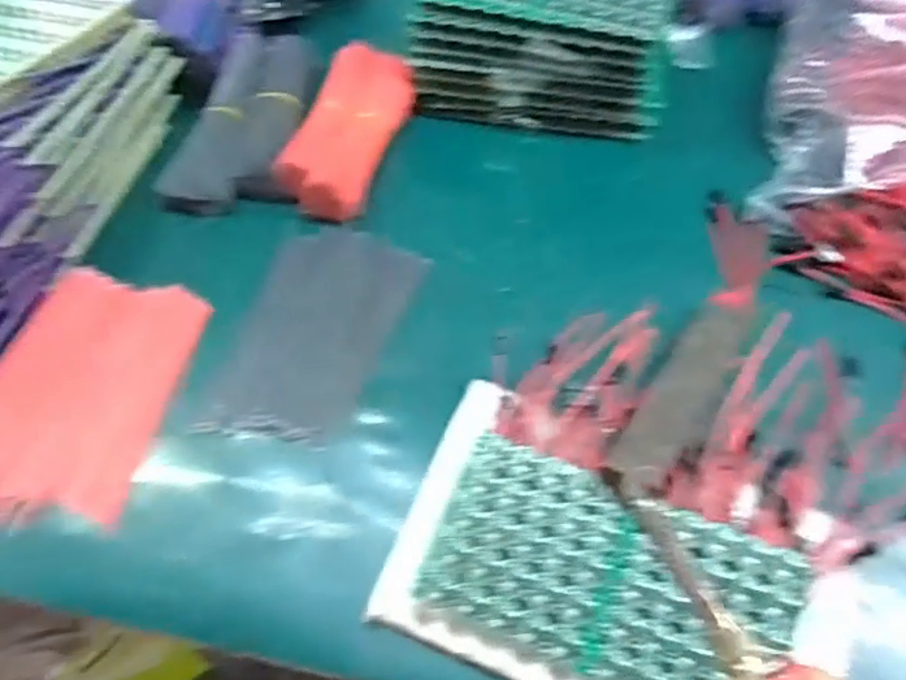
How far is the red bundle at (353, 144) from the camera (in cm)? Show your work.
Edge pixels: (387, 52), (304, 213)
Physical span ≈ 15.4 cm
Span in pixels = sqrt((387 - 304)^2 + (213 - 52)^2) = 181 px
Focal length ≈ 730 px
Distance = focal length * physical span / span in pixels = 730 * 15.4 / 181 = 62.1 cm
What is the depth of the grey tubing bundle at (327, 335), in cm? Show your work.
Edge pixels: (364, 231), (264, 435)
Physical span ≈ 16.5 cm
Span in pixels = sqrt((364 - 264)^2 + (435 - 231)^2) = 227 px
Distance = focal length * physical span / span in pixels = 730 * 16.5 / 227 = 53.1 cm
